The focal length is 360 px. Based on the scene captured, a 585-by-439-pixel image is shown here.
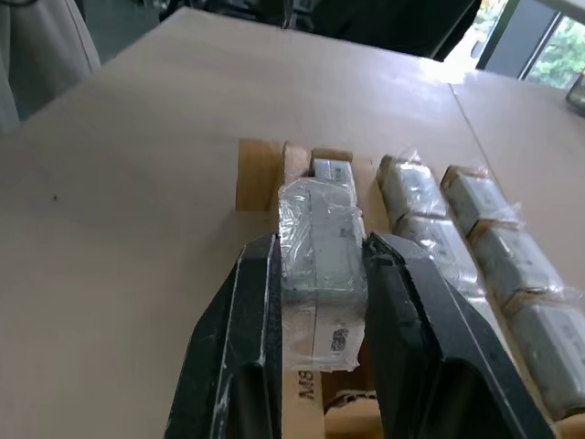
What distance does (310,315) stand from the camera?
87mm

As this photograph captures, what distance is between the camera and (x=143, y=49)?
16.10 inches

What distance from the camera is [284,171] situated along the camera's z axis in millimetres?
208

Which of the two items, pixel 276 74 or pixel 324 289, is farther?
pixel 276 74

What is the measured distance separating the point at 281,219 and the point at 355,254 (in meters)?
0.025

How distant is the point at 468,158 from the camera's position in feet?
1.077

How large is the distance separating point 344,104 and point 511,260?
240 millimetres

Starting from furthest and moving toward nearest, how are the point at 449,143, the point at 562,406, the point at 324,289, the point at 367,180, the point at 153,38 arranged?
the point at 153,38
the point at 449,143
the point at 367,180
the point at 562,406
the point at 324,289

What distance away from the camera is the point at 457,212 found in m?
0.221

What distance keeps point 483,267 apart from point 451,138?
0.199 m

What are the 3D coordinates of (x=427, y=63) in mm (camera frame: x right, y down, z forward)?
(198, -222, 512)

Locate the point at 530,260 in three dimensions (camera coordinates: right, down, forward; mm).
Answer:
(124, 21, 183)

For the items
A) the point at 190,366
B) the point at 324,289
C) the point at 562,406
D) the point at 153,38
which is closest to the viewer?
the point at 190,366

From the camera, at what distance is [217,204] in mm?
238

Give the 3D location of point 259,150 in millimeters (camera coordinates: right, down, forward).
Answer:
(-17, -40, 210)

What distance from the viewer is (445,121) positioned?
0.380m

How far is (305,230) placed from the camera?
0.333 feet

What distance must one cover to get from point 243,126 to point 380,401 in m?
0.270

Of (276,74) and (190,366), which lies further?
(276,74)

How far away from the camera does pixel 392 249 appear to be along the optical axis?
86mm

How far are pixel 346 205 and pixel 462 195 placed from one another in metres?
0.143

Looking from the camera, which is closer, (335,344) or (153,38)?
(335,344)

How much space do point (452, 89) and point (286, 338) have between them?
1.509 ft
